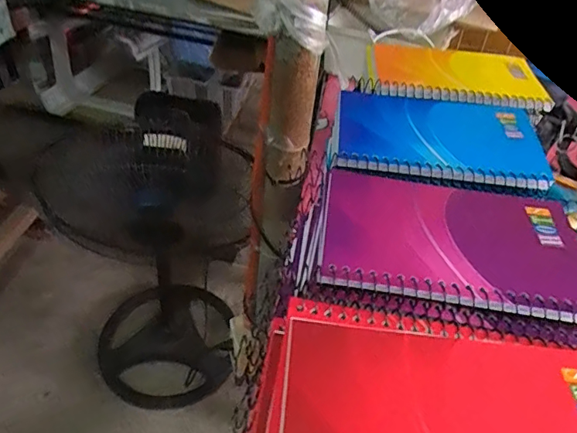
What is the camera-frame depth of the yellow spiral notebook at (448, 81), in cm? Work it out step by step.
Edges: (367, 70), (545, 89)
Real span parallel to the image plane: about 14.2 cm
Span in pixels = sqrt((545 - 367)^2 + (89 - 70)^2) = 179 px
Focal length: about 490 px
Distance from the camera = focal length * real span / span in pixels = 490 * 14.2 / 179 = 38.9 cm
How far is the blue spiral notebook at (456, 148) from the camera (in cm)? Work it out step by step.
Edges: (336, 128), (543, 151)
Real span parallel to the image plane: about 13.8 cm
Span in pixels = sqrt((543 - 336)^2 + (151 - 128)^2) = 208 px
Distance from the camera = focal length * real span / span in pixels = 490 * 13.8 / 208 = 32.5 cm
